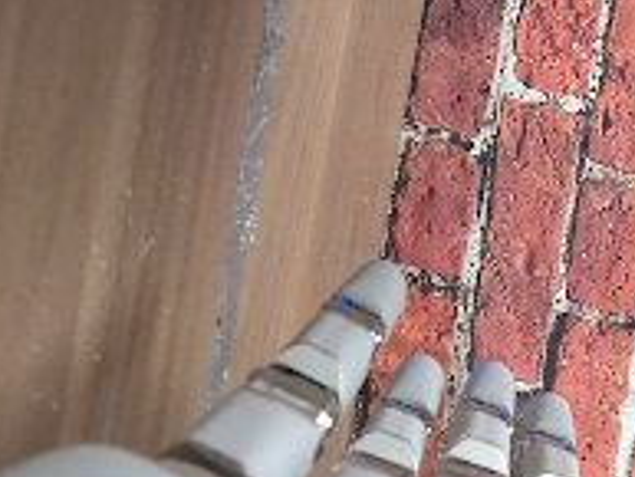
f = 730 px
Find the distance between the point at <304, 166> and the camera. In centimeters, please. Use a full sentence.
The camera sees the point at <304, 166> at a depth of 33.8 centimeters.

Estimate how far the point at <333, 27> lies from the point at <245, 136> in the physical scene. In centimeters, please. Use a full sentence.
The point at <245, 136> and the point at <333, 27> are 9.4 centimeters apart.

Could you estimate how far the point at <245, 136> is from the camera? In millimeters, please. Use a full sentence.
Measured from the camera, the point at <245, 136> is 275 millimeters away.

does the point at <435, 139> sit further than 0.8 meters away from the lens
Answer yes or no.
No.

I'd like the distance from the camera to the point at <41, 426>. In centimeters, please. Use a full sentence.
The point at <41, 426> appears at a camera distance of 19.0 centimeters.

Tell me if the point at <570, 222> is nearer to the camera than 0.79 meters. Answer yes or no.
Yes.

